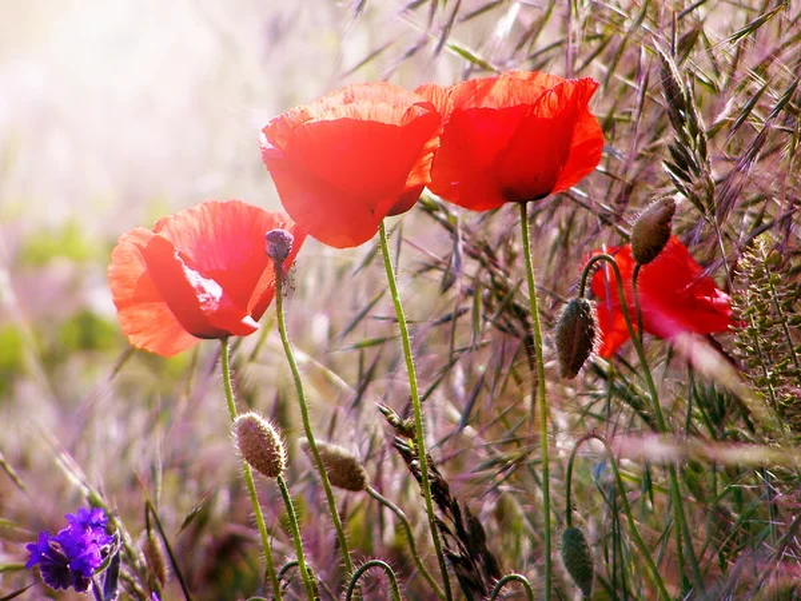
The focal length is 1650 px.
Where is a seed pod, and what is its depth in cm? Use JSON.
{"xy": [576, 335], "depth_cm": 44.4}
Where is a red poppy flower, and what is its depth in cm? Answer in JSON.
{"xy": [196, 275], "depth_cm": 45.0}
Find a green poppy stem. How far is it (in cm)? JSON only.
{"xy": [661, 425], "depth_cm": 43.0}
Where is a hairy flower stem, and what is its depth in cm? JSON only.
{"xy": [540, 398], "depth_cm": 44.7}
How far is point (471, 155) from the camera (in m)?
0.46
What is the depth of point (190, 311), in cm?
44.8
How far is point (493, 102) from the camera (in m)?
0.46
